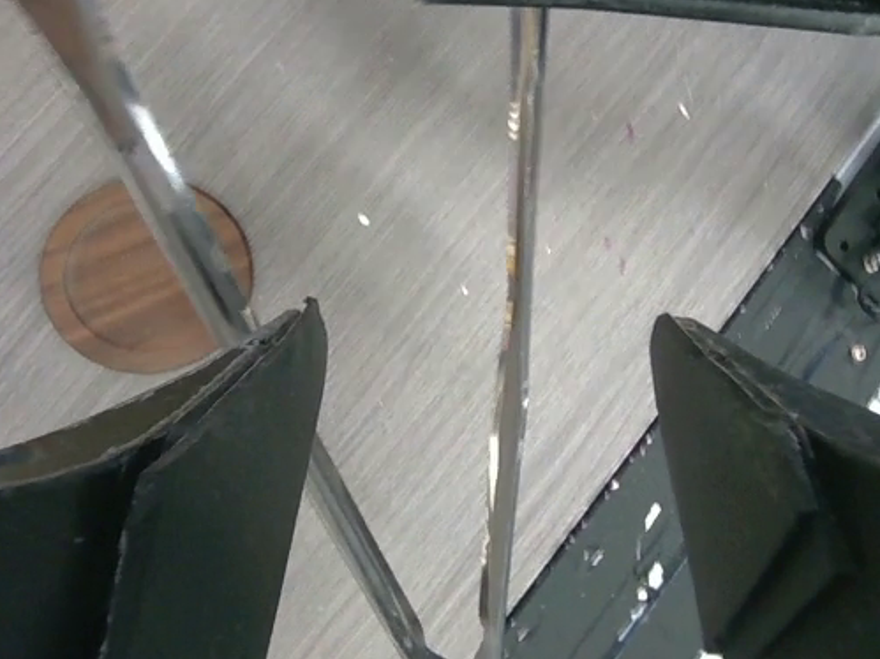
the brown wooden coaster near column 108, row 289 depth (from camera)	0.310 m
